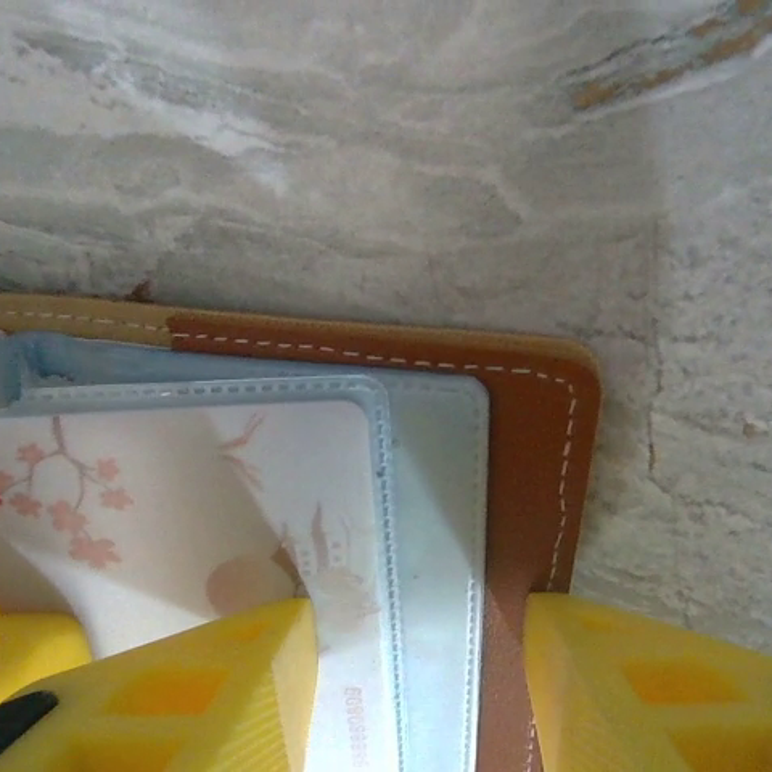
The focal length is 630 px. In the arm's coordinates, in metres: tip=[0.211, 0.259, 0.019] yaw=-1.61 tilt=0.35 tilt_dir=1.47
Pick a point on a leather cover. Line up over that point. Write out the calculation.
Leather cover: pixel (539, 381)
Spot straight below the gripper: (422, 624)
Gap right in the picture ≈ 0.014 m
Gap up in the picture ≈ 0.040 m
Picture right, in the arm's axes = (cos(yaw), sin(yaw)) = (cos(-1.61), sin(-1.61)) = (-0.039, -0.999)
Picture up, in the arm's axes = (-sin(yaw), cos(yaw)) = (0.999, -0.039)
Move = gap right · picture right + gap up · picture up = 0.014 · (-0.039, -0.999) + 0.040 · (0.999, -0.039) = (0.039, -0.016) m
Goal = tip + move = (0.211, 0.259) + (0.039, -0.016) = (0.250, 0.243) m
Distance to move = √(0.039² + (-0.016)²) = 0.042 m
Lined up already (within 0.02 m)? 0.042 ≥ 0.02, so no
